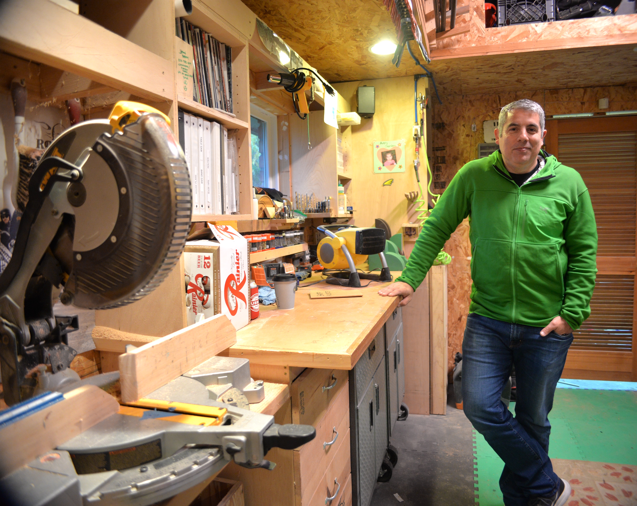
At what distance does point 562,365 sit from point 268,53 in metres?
1.86

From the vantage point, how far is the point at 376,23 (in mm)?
2395

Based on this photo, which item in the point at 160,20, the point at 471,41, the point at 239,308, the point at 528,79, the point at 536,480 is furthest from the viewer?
the point at 528,79

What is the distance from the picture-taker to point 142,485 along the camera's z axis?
596mm

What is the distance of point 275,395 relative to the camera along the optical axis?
1.09 meters

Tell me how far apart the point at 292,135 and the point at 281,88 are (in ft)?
1.75

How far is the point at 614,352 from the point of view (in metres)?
3.62

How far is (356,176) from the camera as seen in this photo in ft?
11.4

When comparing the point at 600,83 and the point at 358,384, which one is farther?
the point at 600,83

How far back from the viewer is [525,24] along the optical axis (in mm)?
2729

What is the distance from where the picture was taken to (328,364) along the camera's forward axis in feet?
3.78

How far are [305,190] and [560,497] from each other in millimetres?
2215

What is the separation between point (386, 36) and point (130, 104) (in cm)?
231

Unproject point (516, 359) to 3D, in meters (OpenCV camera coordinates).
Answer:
(0.85, 0.46, 1.80)

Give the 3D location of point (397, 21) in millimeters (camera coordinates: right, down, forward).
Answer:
(364, -1075, 1944)

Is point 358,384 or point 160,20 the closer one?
point 160,20

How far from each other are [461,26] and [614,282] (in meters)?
2.53

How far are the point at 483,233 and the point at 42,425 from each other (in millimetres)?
1686

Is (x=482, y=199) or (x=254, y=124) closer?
(x=482, y=199)

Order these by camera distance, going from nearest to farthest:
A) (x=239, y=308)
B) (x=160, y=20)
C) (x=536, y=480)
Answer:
(x=160, y=20) → (x=239, y=308) → (x=536, y=480)

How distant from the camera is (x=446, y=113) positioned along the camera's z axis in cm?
383

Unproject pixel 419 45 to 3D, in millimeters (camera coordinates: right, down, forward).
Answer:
(521, -1070, 2156)

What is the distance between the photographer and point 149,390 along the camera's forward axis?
0.86 meters
